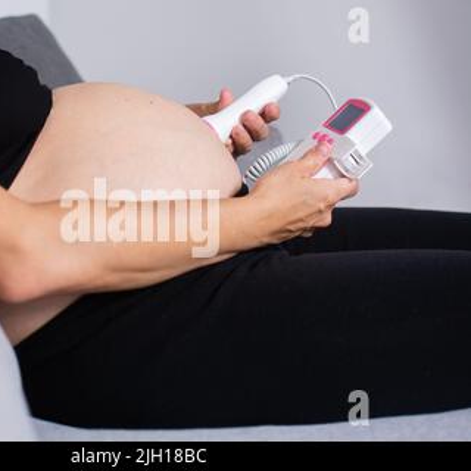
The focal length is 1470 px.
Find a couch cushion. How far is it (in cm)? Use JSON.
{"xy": [25, 46], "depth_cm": 168.4}
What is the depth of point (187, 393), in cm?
116.2
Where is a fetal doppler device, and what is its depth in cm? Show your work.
Pixel: (333, 131)
Edge pixels: (205, 118), (381, 140)
Span in pixels = √((381 − 205)² + (140 − 118)²) = 177 px
Real span ≈ 15.9 cm
Depth = focal length × real span / span in pixels = 1470 × 15.9 / 177 = 132.1 cm
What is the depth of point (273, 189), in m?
1.225
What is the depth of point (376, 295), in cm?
115.8
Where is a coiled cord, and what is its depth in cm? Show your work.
Pixel: (283, 149)
Edge pixels: (250, 184), (321, 81)
Span in pixels = √((321 − 250)² + (184 − 81)²) = 125 px
Real span ≈ 12.9 cm
Depth = focal length × real span / span in pixels = 1470 × 12.9 / 125 = 151.7 cm
